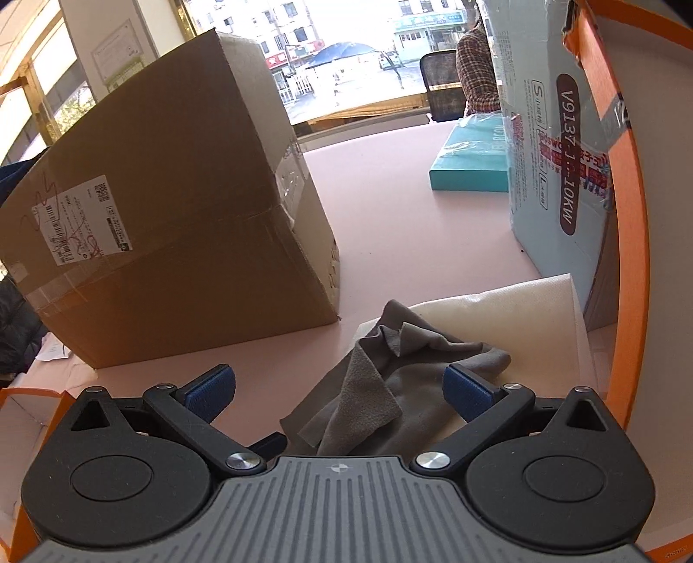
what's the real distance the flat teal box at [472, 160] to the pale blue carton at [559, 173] about 11.7 inches
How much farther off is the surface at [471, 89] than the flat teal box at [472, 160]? about 14.7 inches
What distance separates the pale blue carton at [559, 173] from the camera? about 7.4 inches
